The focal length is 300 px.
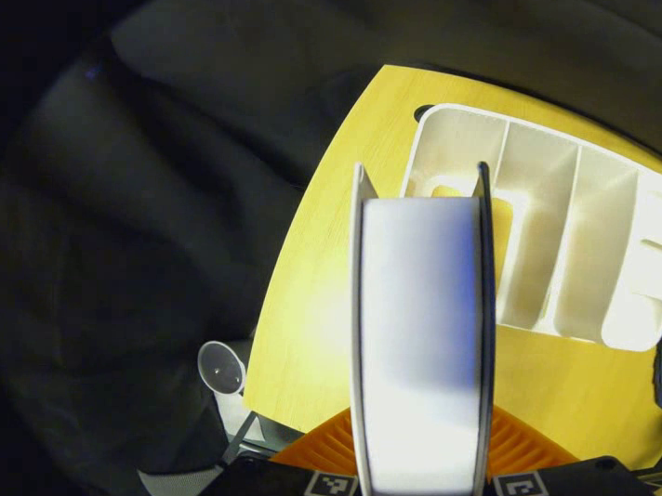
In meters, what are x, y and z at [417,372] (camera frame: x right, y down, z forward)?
(0.022, 0.038, 0.071)

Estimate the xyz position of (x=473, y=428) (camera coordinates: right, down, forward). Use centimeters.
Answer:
(3.7, 5.8, 6.2)

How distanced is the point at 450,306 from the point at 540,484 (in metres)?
0.070

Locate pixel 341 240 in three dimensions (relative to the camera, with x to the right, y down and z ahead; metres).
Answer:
(0.016, -0.014, 0.470)

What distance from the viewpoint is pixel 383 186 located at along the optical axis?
45.3 centimetres

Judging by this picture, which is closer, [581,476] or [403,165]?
[581,476]

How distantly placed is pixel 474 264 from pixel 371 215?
3.3 centimetres

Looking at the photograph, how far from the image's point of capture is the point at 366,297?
0.080m

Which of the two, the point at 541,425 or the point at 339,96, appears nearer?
the point at 541,425

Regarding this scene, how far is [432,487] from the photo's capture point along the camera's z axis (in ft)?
0.205

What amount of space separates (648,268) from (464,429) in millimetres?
354

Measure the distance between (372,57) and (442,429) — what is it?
516 mm

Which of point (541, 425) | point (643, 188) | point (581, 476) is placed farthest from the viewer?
point (541, 425)

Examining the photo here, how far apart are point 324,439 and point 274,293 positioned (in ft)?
1.314

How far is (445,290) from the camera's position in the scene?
0.074 metres

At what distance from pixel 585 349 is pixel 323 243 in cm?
48.0

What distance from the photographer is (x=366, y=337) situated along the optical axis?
78 mm

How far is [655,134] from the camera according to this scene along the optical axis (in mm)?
229

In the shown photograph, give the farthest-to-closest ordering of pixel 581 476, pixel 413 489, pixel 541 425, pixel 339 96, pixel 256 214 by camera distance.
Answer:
1. pixel 256 214
2. pixel 339 96
3. pixel 541 425
4. pixel 413 489
5. pixel 581 476

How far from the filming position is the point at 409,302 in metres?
0.076

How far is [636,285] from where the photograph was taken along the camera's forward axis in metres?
0.203

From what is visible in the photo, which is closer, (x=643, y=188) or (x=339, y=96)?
(x=643, y=188)

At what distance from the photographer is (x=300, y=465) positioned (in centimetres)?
7.7
